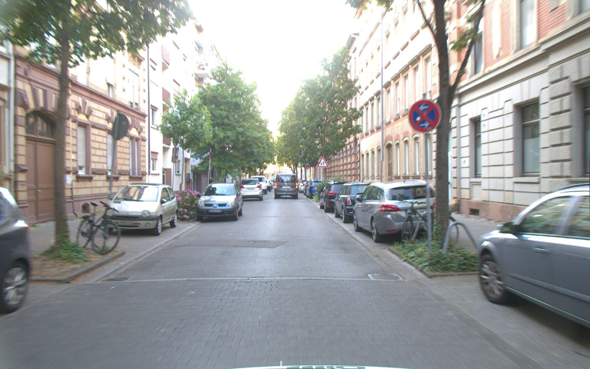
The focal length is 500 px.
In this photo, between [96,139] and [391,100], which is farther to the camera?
[391,100]

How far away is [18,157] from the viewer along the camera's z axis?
1504cm

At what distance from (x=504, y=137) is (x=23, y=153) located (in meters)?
14.8

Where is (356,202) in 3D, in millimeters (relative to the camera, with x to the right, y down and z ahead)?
(1779, 637, 15513)

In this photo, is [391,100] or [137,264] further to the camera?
[391,100]

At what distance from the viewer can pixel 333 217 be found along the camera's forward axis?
20.4m

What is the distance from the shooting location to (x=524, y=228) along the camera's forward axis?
18.5ft

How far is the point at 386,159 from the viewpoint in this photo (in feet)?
109

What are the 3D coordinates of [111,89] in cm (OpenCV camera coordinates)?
(-918, -424, 2412)

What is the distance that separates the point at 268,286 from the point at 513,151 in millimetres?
10233

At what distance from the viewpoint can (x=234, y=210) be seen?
1940 cm

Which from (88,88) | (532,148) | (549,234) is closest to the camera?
(549,234)

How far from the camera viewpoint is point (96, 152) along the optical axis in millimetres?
21545

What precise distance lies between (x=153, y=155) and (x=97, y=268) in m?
23.2

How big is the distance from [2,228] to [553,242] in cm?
615

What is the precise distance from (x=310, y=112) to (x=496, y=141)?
809 inches

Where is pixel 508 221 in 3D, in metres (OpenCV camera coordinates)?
(2.37, 0.43, 5.63)

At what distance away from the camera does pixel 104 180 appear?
22435 mm

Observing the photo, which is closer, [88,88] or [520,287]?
[520,287]

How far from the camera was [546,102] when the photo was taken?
508 inches

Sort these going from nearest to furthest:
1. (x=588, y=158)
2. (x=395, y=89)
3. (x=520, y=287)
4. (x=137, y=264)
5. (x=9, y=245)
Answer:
(x=520, y=287)
(x=9, y=245)
(x=137, y=264)
(x=588, y=158)
(x=395, y=89)

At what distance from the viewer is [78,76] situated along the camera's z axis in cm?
1996

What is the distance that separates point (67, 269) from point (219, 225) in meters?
8.66
